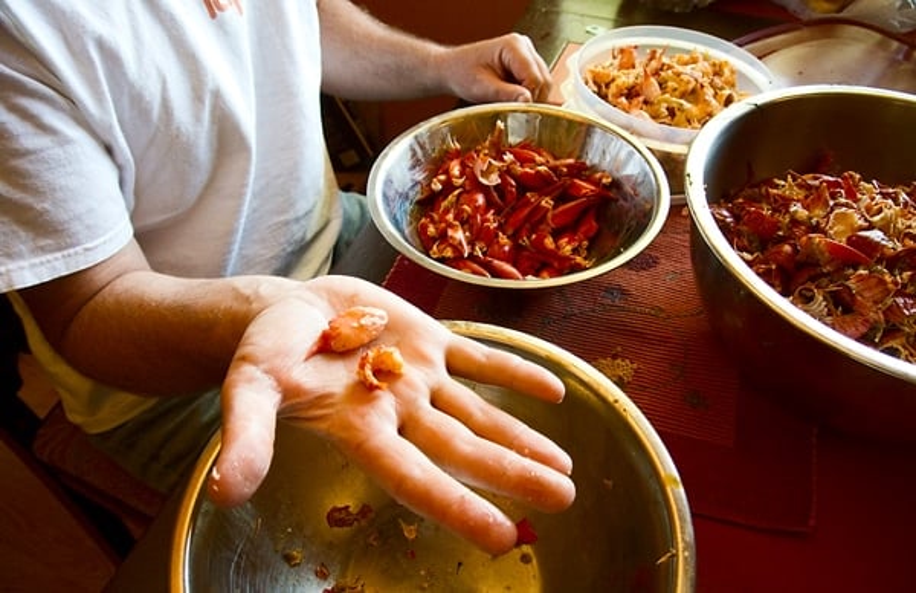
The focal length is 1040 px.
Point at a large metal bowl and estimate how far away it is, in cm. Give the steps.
Location: (544, 133)
Endpoints: (370, 173), (666, 188)
Size in pixels = √((666 - 370)² + (188 - 173)²) = 296 px
Real size ≈ 27.5 cm
Depth = focal length · real size / size in pixels = 1040 · 27.5 / 296 = 96.6 cm
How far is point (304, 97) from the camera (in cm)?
97.5
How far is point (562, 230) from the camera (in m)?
0.952
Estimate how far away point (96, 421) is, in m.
0.921
